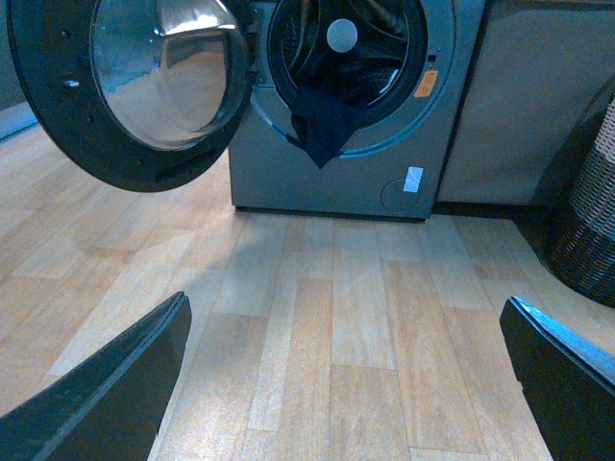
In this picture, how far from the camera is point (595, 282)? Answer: I'd estimate 94.9 centimeters.
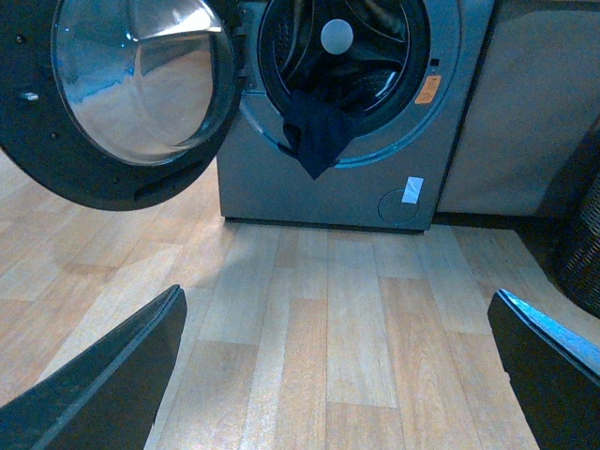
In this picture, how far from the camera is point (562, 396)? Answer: I'd estimate 7.7 centimeters.
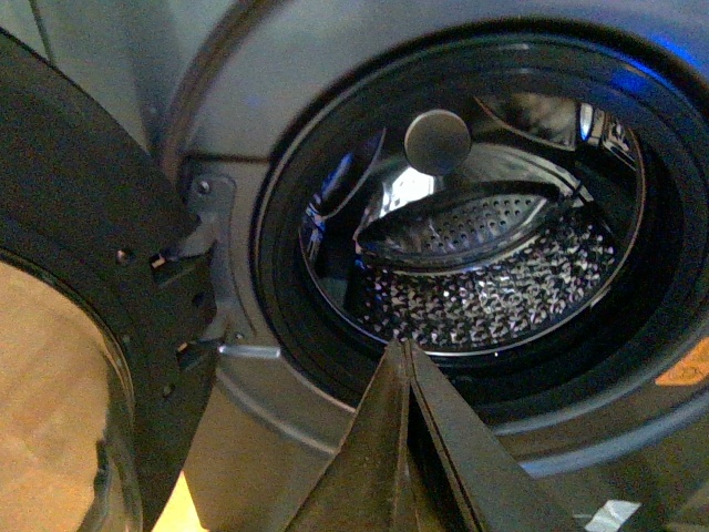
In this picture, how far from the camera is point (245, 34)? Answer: I'd estimate 24.5 centimeters.
